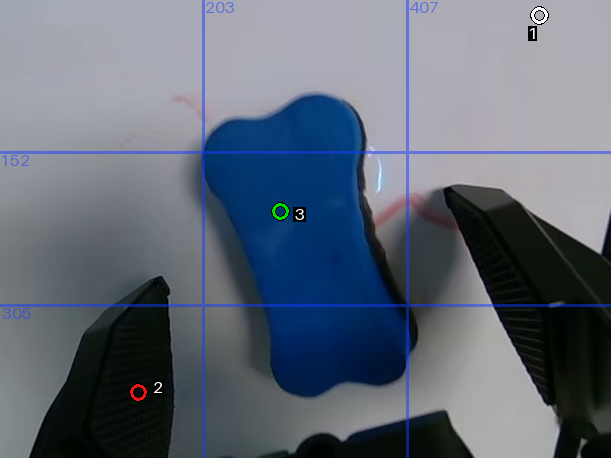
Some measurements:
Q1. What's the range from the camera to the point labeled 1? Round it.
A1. Close to 0.14 metres.

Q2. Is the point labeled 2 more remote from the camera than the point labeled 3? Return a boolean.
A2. false

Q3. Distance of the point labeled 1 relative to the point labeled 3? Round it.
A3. That's roughly 0.09 metres.

